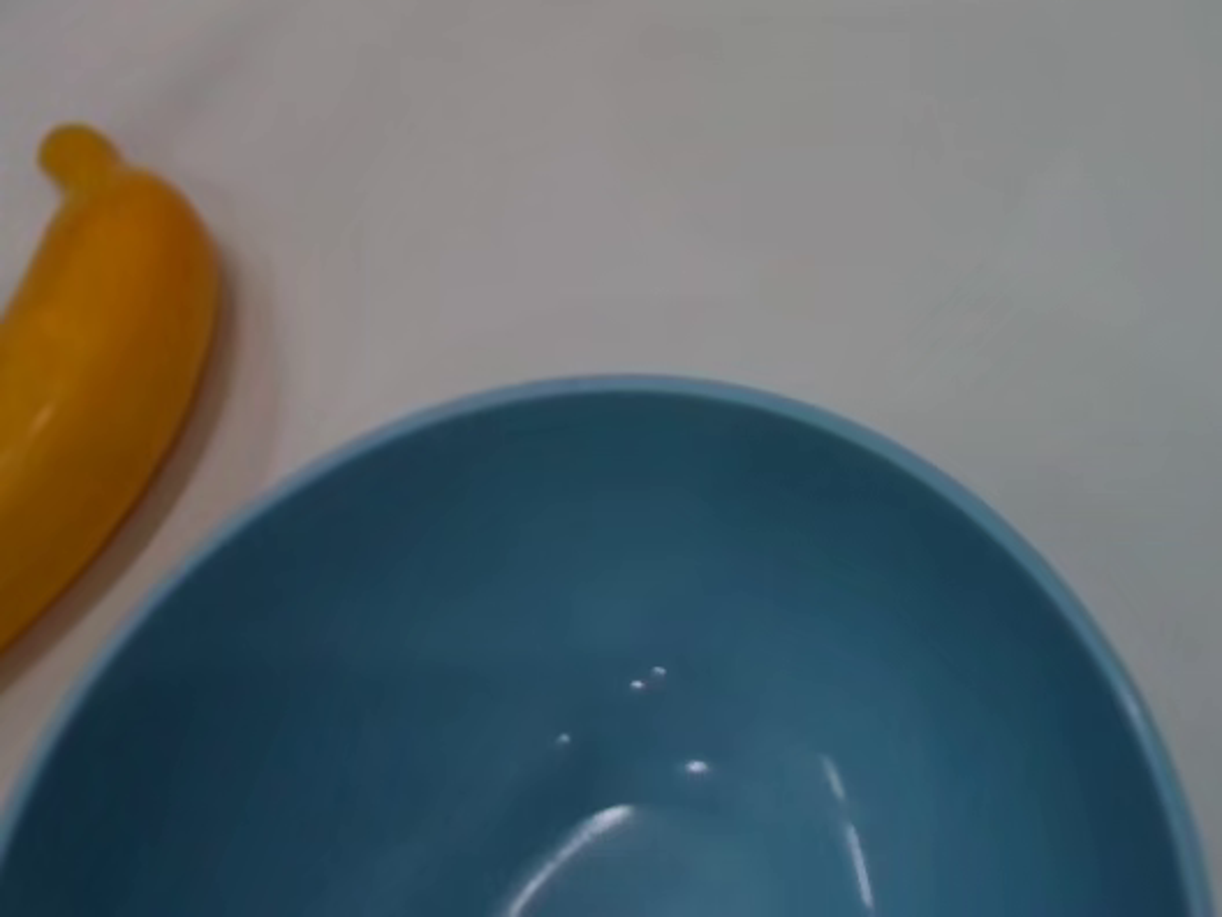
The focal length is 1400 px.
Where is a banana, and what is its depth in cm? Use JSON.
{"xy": [109, 316], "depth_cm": 26.8}
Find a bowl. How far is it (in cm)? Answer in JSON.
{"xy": [614, 644], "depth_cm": 23.2}
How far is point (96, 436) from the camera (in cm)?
26.2
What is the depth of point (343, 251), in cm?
31.1
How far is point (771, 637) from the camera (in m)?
0.23
